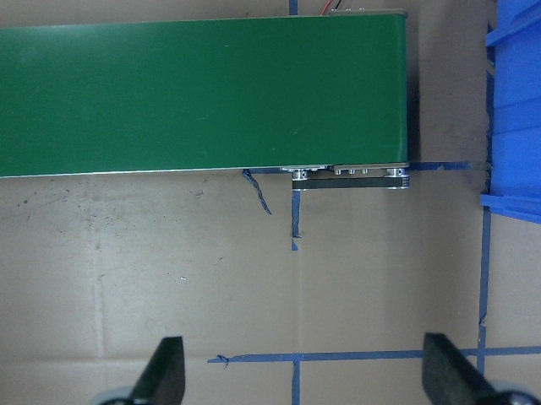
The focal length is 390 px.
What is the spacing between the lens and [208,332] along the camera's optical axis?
19.60 inches

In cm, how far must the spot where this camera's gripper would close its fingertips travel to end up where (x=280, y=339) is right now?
35.9

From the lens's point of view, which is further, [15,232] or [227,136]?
[15,232]

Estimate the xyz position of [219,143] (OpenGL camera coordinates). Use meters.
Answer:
(-0.055, 0.062, -0.407)

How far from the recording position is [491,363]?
0.51 meters

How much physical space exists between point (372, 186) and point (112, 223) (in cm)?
31.3

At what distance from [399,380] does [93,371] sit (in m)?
0.39

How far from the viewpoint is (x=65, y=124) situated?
404mm

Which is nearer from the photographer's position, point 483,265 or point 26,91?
point 26,91

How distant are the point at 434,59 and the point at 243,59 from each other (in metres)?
0.24

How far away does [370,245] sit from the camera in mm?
491

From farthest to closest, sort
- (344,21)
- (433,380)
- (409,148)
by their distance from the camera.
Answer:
(409,148), (344,21), (433,380)

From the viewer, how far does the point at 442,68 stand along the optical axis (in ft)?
1.55

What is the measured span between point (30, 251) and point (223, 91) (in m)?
0.32

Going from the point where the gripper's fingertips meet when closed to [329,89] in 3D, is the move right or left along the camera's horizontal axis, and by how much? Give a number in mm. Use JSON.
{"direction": "right", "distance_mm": 47}

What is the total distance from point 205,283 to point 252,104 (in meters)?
0.23

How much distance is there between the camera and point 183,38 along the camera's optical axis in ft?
1.31

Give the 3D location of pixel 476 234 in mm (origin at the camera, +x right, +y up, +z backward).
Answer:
(255, -40, -491)

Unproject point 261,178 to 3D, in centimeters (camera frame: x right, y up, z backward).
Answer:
(-1.3, 3.0, -48.2)

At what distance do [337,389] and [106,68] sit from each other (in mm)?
467

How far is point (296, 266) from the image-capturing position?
1.614ft

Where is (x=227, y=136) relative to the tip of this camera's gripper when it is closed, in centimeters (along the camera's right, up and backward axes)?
(-5.8, 12.6, -24.7)

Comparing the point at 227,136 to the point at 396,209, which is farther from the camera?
the point at 396,209

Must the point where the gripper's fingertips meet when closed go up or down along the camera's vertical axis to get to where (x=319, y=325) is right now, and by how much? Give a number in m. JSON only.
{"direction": "down", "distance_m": 0.098}

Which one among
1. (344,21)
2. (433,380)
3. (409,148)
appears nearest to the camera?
(433,380)

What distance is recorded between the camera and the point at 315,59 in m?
0.40

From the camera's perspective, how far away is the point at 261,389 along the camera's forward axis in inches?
19.88
